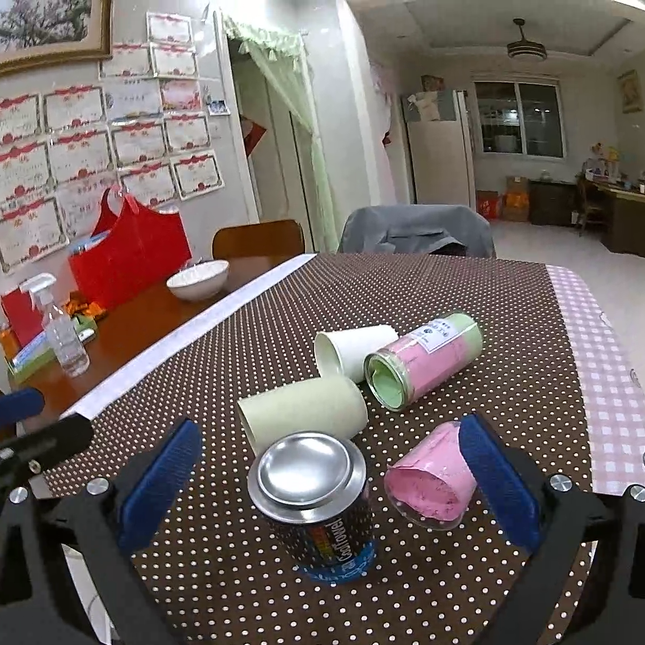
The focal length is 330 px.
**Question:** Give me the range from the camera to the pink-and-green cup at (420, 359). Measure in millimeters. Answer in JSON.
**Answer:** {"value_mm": 313}

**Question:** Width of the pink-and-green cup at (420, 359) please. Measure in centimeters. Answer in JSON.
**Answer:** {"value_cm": 6.3}

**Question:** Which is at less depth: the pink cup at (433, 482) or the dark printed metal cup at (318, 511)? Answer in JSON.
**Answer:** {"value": "dark printed metal cup"}

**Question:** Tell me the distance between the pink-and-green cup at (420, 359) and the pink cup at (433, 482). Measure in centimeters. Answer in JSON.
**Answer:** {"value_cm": 13.6}

